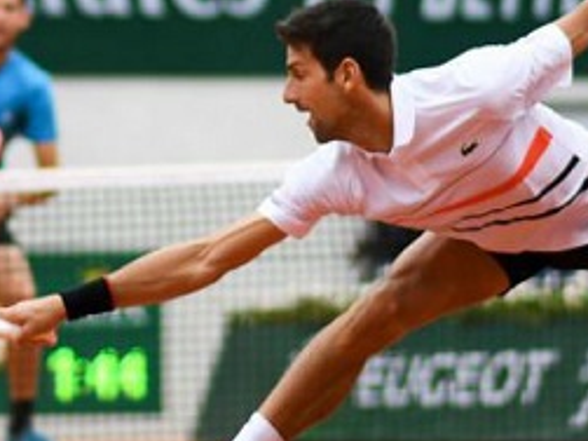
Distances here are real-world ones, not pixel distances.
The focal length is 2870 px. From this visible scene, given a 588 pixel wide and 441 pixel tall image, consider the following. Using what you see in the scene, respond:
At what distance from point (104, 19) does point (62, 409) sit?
7007mm

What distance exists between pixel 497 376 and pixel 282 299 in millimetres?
1434

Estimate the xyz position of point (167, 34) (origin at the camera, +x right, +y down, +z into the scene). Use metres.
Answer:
(-1.00, -1.47, 22.71)

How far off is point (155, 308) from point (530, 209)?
775cm

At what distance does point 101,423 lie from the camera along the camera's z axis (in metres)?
16.0

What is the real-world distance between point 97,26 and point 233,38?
1086 millimetres

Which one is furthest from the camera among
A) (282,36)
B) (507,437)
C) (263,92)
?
(263,92)

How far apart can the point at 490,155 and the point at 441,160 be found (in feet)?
0.55

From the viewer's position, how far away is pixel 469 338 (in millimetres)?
16311

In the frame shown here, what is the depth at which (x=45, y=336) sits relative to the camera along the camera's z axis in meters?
8.68

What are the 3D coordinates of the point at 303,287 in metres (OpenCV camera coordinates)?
(0.06, 0.40, 17.14)

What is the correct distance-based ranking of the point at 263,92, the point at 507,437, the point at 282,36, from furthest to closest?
the point at 263,92 → the point at 507,437 → the point at 282,36

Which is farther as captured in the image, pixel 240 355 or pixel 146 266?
pixel 240 355

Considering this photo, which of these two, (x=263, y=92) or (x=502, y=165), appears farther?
(x=263, y=92)

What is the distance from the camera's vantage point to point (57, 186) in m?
13.8

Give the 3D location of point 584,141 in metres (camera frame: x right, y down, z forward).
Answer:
(0.93, -0.25, 9.18)

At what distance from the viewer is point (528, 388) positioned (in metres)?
16.2

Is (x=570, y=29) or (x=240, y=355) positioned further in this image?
(x=240, y=355)

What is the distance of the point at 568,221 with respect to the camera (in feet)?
30.1

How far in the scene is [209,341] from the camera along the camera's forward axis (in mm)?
16823

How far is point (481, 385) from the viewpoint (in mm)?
16247

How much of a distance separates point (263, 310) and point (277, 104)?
6.51 metres

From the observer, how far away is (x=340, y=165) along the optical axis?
29.4ft
